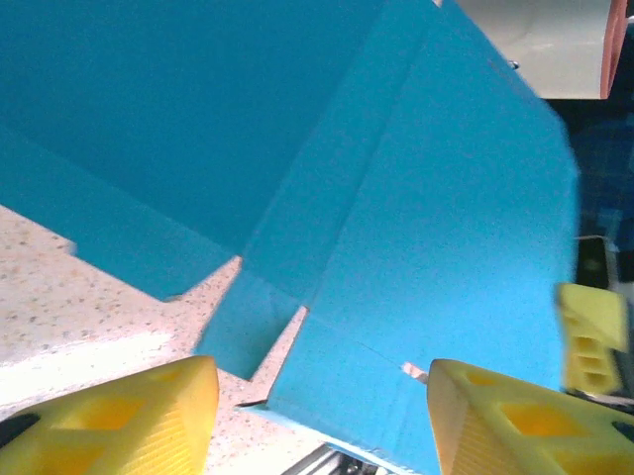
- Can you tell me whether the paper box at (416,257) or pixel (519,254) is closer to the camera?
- The paper box at (416,257) is closer to the camera.
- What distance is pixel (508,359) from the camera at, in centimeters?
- The depth is 17.7 centimeters.
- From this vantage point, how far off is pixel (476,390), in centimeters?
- It's roughly 7.2 centimeters from the lens.
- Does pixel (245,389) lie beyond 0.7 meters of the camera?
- No.
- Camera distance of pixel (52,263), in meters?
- Pixel (52,263) sits about 0.203 meters away.
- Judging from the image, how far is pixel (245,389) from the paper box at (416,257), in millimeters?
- About 258 millimeters apart.
